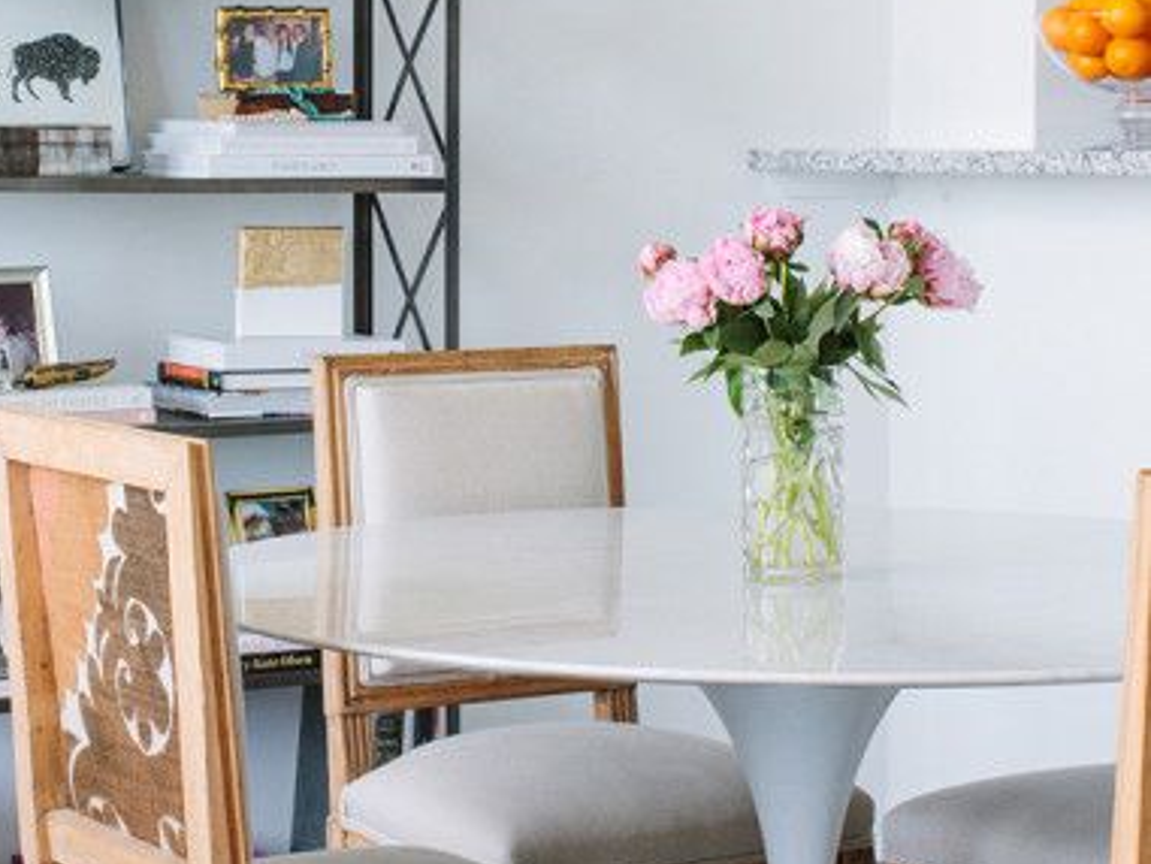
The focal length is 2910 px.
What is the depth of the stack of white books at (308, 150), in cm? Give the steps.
Edges: (144, 155), (435, 155)
Physical size ≈ 38.8 cm
Size in pixels = 435 - 144 = 291 px
Depth = focal length * physical size / size in pixels = 2910 * 38.8 / 291 = 388.0 cm
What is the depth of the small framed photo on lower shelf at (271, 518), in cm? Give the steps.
Edges: (226, 518), (315, 511)
Physical size ≈ 12.4 cm
Size in pixels = sqrt((315 - 226)^2 + (518 - 511)^2) = 89 px
Depth = focal length * physical size / size in pixels = 2910 * 12.4 / 89 = 405.4 cm
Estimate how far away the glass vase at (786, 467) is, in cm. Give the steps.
Edges: (793, 390), (791, 579)
Physical size ≈ 17.5 cm
Size in pixels = sqrt((793 - 791)^2 + (579 - 390)^2) = 189 px
Depth = focal length * physical size / size in pixels = 2910 * 17.5 / 189 = 269.4 cm
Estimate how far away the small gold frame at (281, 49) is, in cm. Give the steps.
Edges: (215, 49), (332, 49)
Physical size ≈ 16.2 cm
Size in pixels = 332 - 215 = 117 px
Depth = focal length * physical size / size in pixels = 2910 * 16.2 / 117 = 402.9 cm
